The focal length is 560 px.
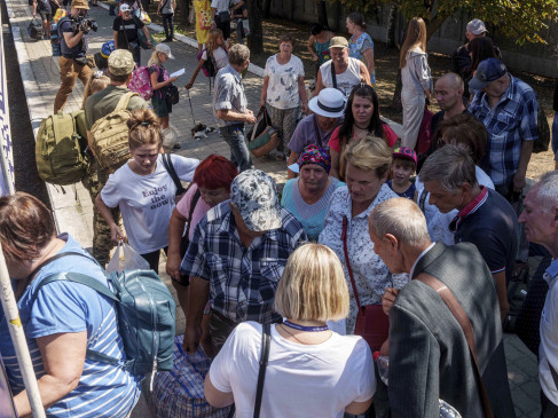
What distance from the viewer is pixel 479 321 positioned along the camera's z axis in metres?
2.26

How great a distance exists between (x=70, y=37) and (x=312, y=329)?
30.4ft

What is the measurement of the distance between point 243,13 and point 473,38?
9806mm

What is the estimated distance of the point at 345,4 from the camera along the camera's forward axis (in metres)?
10.6

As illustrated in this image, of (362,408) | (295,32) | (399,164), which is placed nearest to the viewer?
(362,408)

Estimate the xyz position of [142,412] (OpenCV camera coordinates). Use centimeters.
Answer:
(-85, 128, 364)

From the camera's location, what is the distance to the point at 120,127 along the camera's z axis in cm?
469

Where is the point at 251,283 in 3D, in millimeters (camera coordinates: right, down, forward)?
(-145, 399, 3054)

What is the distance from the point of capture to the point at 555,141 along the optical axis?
630 cm

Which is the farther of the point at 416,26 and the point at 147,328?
the point at 416,26

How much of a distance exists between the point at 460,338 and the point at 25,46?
20.2 m

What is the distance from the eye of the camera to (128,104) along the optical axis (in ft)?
17.6

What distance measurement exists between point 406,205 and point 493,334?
0.68m

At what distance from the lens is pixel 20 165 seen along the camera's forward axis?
30.1 ft

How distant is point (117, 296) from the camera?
2611 mm

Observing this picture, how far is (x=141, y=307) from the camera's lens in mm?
2637

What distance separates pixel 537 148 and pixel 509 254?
8.13 ft

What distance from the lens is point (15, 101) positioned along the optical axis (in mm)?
13588

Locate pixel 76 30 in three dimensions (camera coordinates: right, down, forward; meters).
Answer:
(-3.51, -3.11, 10.10)

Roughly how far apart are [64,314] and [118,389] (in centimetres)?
56

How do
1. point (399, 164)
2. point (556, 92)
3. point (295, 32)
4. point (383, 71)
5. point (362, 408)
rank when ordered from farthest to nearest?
point (295, 32) → point (383, 71) → point (556, 92) → point (399, 164) → point (362, 408)

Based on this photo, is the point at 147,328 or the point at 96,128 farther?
the point at 96,128
